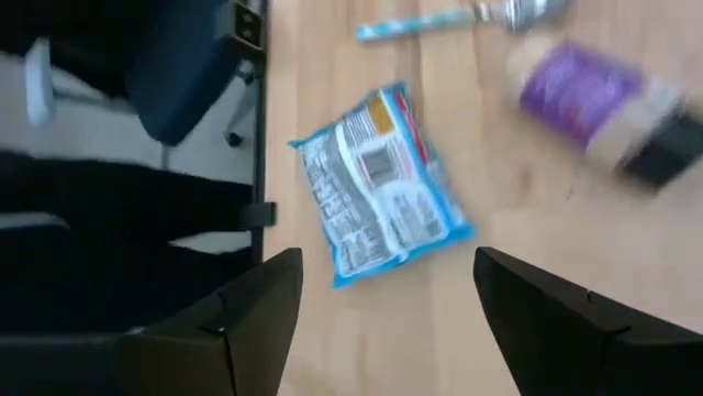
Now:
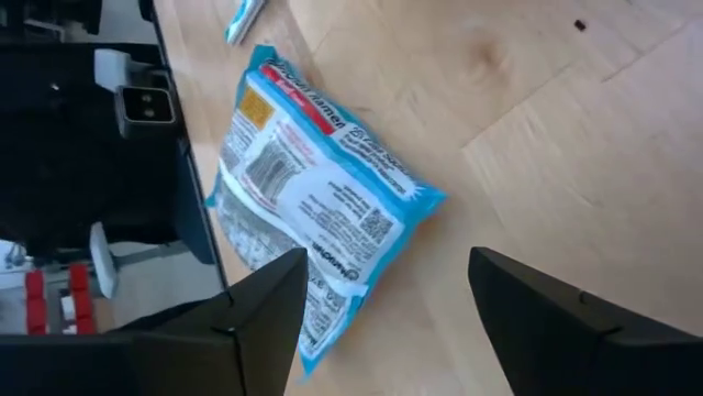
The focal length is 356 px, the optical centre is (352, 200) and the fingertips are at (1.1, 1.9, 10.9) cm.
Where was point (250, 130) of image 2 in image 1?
[371, 130]
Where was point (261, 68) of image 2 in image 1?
[394, 95]
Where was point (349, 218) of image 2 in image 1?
[420, 217]
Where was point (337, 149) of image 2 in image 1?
[427, 176]
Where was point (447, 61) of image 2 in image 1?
[506, 166]
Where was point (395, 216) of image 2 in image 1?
[445, 229]
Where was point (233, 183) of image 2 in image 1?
[348, 156]
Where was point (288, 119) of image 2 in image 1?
[402, 140]
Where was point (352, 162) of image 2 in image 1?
[432, 188]
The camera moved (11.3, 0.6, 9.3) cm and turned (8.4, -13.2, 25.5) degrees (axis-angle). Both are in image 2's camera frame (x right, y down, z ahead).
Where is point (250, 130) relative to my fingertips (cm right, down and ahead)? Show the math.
In image 1: (371, 130)
Lens distortion: small
With the camera's turn undone = (371, 130) rotated by (-8.4, 13.2, -25.5) degrees = (430, 161)
Shift in x = 430 - 250 = 180 px
Pixels from centre = 430 - 352 = 78 px
Depth = (focal length * move right - pixels from centre * move ahead) / shift = (356 * 11.3 - 78 * 9.3) / 180 = (4022.8 - 725.4) / 180 = 3297.4 / 180 = 18.3 cm
Right of the camera = (x - centre x) * depth / focal length = (250 - 352) * 18.3 / 356 = -5.2 cm
Down from the camera = (y - centre y) * depth / focal length = (130 - 200) * 18.3 / 356 = -3.6 cm
Offset = (right, down, depth) - fingertips = (-5.2, -3.6, 18.3) - (1.1, 1.9, 10.9) = (-6.3, -5.5, 7.4) cm
If I closed now, would that point be between the fingertips? no
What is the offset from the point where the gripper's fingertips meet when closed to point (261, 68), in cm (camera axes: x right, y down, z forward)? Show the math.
In image 1: (394, 95)
Lens distortion: small
With the camera's turn undone = (394, 95) rotated by (-8.4, 13.2, -25.5) degrees = (436, 120)
Shift in x = 436 - 261 = 175 px
Pixels from centre = 436 - 352 = 84 px
Depth = (focal length * move right - pixels from centre * move ahead) / shift = (356 * 11.3 - 84 * 9.3) / 175 = (4022.8 - 781.2) / 175 = 3241.6 / 175 = 18.5 cm
Right of the camera = (x - centre x) * depth / focal length = (261 - 352) * 18.5 / 356 = -4.7 cm
Down from the camera = (y - centre y) * depth / focal length = (68 - 200) * 18.5 / 356 = -6.9 cm
Offset = (right, down, depth) - fingertips = (-4.7, -6.9, 18.5) - (1.1, 1.9, 10.9) = (-5.8, -8.8, 7.6) cm
If I closed now, would that point be between the fingertips? no
